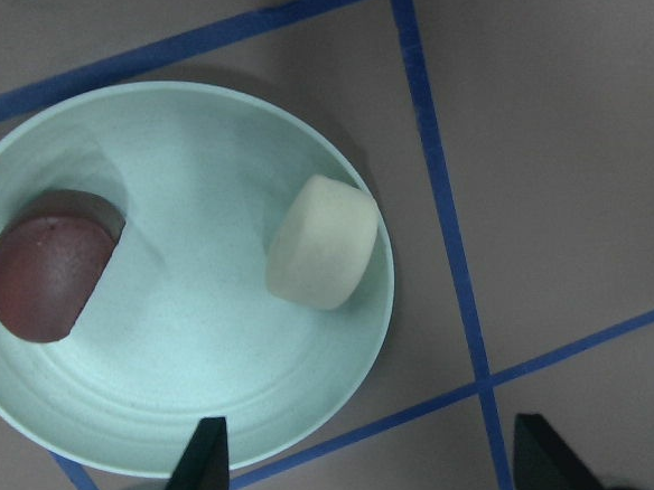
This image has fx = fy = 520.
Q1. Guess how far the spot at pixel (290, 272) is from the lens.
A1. 8.5 inches

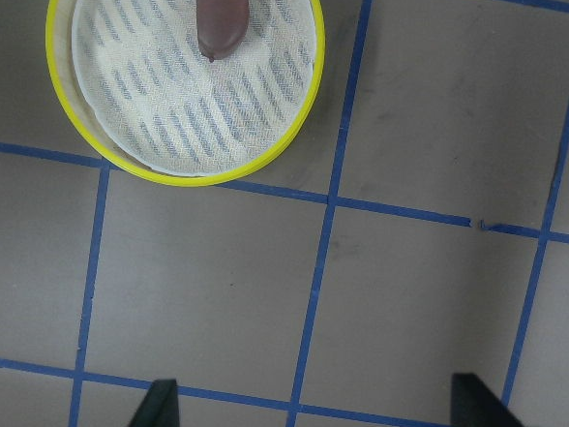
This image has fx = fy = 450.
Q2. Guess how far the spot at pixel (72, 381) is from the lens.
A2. 19.7 inches

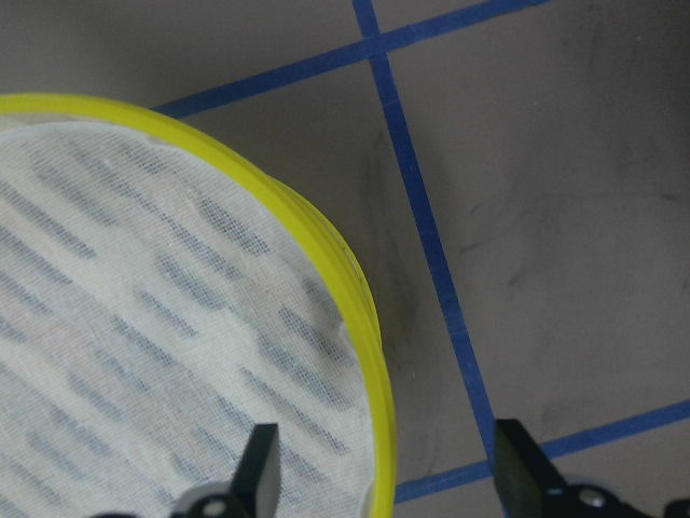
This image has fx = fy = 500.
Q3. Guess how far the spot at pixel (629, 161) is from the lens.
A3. 10.5 inches

